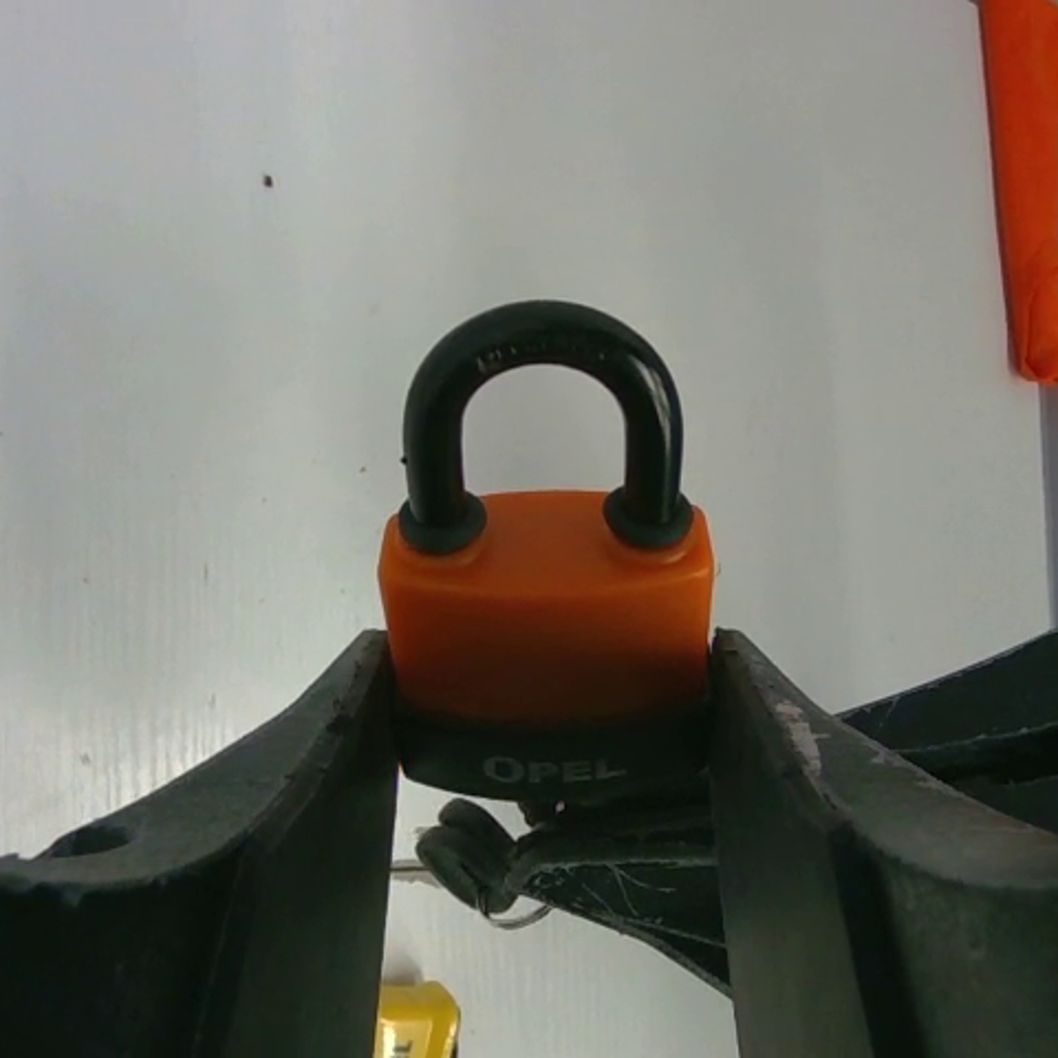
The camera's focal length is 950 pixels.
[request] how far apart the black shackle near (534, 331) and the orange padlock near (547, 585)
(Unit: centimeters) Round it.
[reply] 3 cm
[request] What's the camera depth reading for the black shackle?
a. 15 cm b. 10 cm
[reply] b.
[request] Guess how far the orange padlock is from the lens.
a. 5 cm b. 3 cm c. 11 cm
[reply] c.
